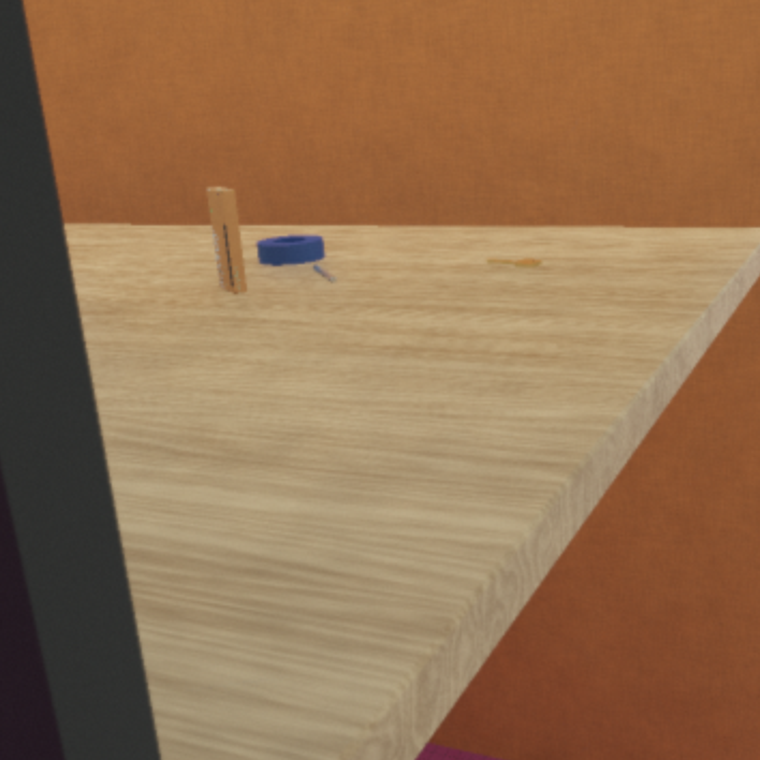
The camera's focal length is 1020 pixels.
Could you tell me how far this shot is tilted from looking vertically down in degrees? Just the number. 74
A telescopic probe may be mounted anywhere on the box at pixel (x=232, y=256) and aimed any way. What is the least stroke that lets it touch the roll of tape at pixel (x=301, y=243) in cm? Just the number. 9.4
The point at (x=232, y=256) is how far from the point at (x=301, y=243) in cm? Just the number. 13.6
